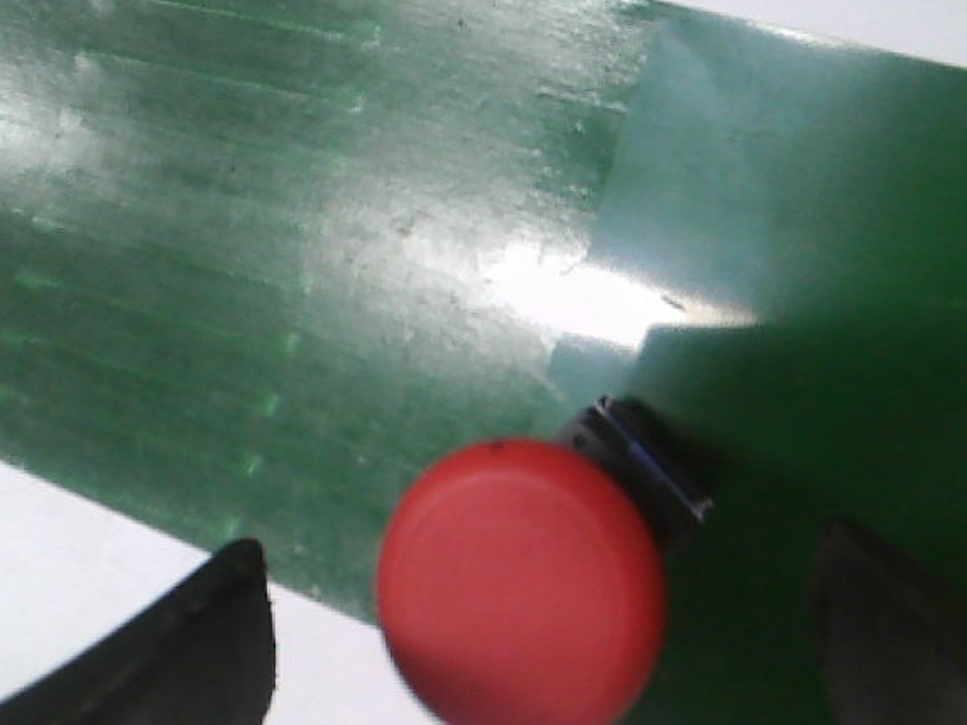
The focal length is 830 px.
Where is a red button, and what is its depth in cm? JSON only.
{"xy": [521, 580], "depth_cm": 10.2}
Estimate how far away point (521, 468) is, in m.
0.104
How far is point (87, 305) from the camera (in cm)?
20.8
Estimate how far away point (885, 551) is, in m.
0.102
